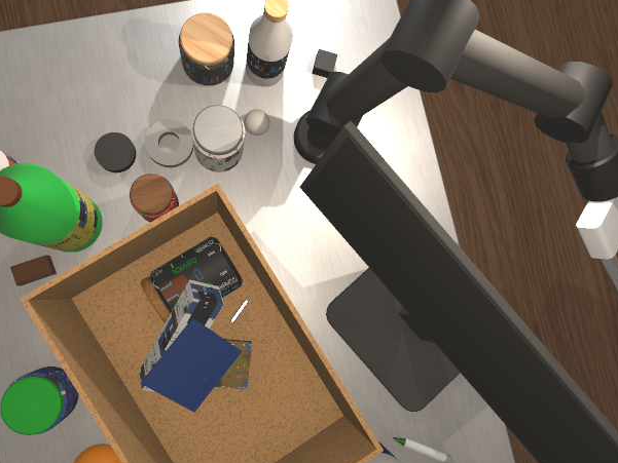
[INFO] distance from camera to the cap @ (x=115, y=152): 97.8cm
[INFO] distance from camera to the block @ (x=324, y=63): 102.0cm
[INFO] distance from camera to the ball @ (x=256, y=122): 98.9cm
